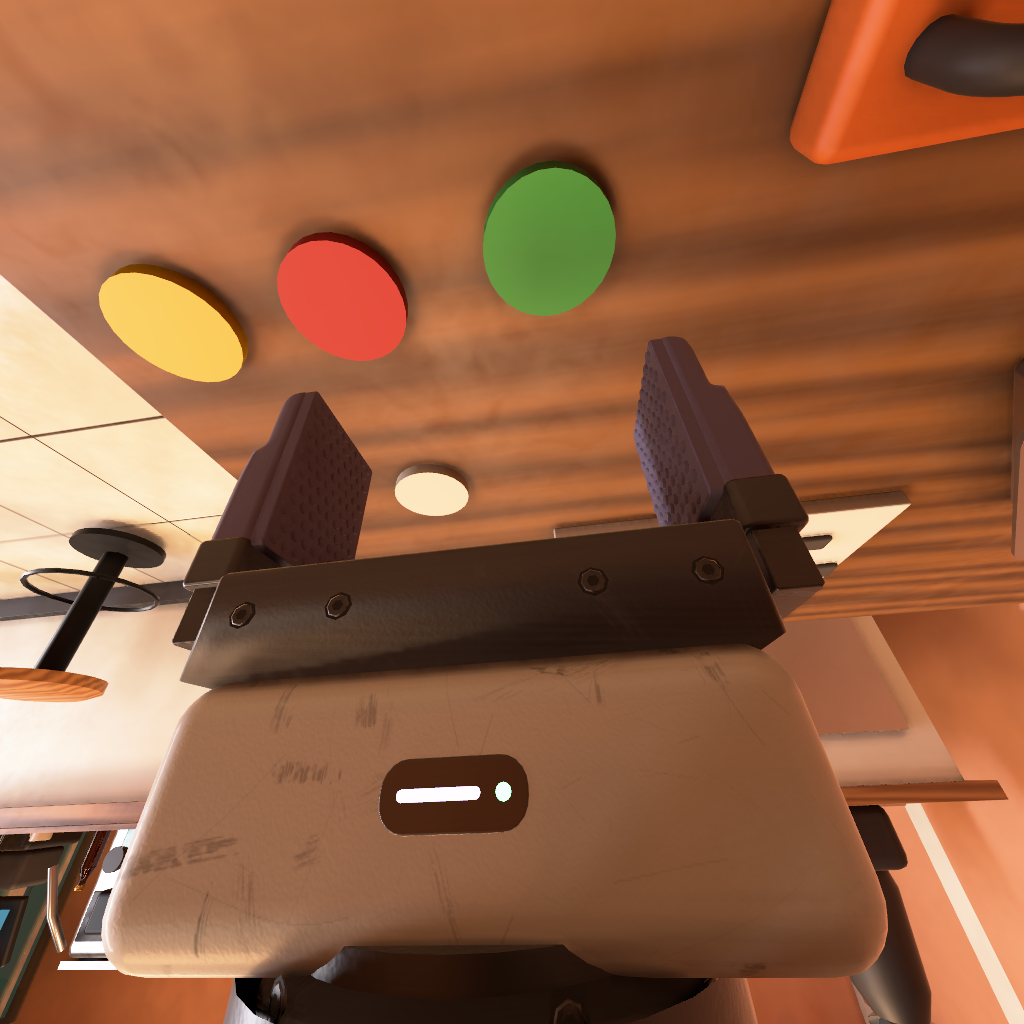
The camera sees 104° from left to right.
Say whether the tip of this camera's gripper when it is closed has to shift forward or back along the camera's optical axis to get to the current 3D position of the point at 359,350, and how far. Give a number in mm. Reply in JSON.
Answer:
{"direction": "forward", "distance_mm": 76}

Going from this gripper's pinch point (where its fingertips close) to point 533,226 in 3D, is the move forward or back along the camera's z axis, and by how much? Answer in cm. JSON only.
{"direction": "forward", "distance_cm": 3.3}

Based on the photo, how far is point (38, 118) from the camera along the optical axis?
13.5 cm

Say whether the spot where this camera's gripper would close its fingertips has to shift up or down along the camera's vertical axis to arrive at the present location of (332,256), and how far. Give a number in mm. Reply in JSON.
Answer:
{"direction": "up", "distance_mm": 76}

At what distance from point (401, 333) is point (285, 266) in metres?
0.053

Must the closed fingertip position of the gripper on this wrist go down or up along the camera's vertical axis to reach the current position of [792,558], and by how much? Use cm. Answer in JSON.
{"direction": "down", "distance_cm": 3.9}

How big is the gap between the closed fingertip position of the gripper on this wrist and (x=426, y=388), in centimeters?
12.2

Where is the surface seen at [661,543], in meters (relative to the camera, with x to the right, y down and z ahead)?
(0.025, 0.005, 0.066)

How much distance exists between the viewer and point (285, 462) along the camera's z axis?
0.101m

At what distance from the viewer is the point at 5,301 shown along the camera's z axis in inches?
39.07

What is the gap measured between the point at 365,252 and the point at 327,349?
0.178ft

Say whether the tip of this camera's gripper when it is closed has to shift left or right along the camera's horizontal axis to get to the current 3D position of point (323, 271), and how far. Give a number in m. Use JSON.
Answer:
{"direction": "left", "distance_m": 0.074}

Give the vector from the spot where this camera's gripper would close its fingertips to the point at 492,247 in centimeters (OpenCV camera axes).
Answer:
(-0.1, -8.0, 3.9)

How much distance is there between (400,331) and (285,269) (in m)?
0.051

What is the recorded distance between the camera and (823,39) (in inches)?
4.84

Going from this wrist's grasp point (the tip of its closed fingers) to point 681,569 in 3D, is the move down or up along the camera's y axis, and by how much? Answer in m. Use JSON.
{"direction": "down", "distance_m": 0.040}

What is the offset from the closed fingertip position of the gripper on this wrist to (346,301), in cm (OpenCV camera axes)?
(-6.9, -6.6, 5.5)

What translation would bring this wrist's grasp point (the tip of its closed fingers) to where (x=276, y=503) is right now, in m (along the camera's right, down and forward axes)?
(-0.048, 0.029, -0.034)

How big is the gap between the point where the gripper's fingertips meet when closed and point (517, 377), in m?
0.113

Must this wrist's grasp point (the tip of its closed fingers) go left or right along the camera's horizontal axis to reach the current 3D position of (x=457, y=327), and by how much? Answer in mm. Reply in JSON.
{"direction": "left", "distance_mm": 21}
